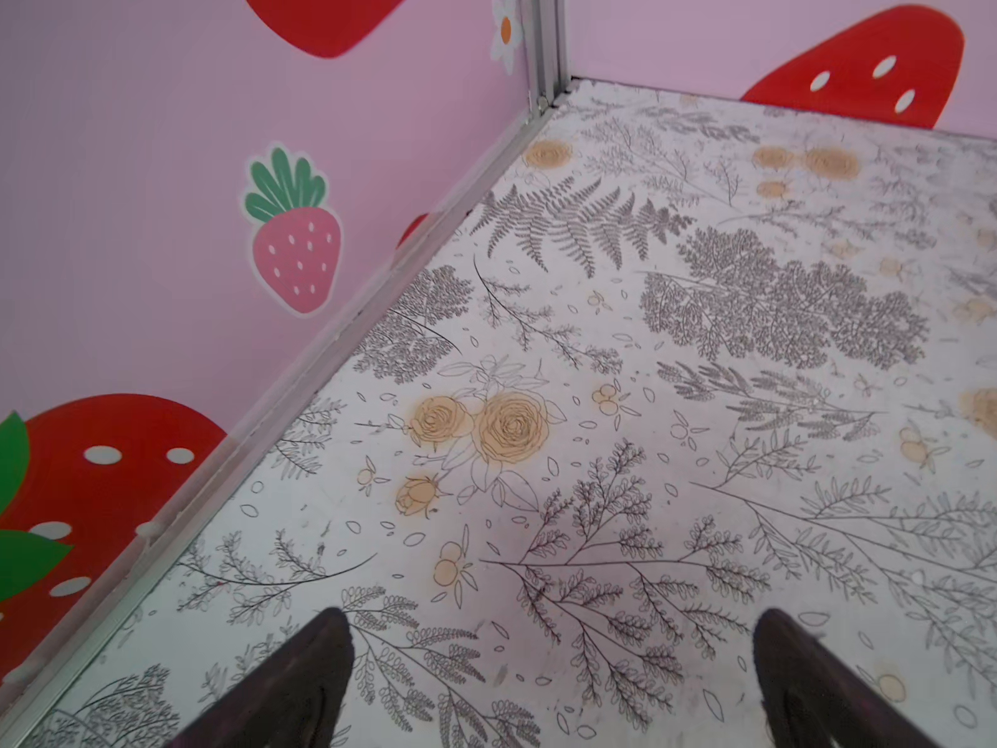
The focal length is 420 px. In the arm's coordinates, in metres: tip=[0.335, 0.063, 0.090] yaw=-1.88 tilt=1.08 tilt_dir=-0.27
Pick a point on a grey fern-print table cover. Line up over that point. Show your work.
Grey fern-print table cover: at (772, 356)
Going straight down, the gripper lands at: (570, 656)
Error right in the picture ≈ 0.111 m
Error up in the picture ≈ 0.128 m
Picture right, in the arm's axes = (cos(yaw), sin(yaw)) = (cos(-1.88), sin(-1.88)) = (-0.304, -0.953)
Picture up, in the arm's axes = (-sin(yaw), cos(yaw)) = (0.953, -0.304)
Move = error right * picture right + error up * picture up = 0.111 * (-0.304, -0.953) + 0.128 * (0.953, -0.304) = (0.088, -0.145) m
Target = tip + move = (0.335, 0.063) + (0.088, -0.145) = (0.423, -0.082) m
Length of the move = sqrt(0.088^2 + (-0.145)^2) = 0.170 m
Lined up already (within 0.02 m)? 0.170 >= 0.02, so no
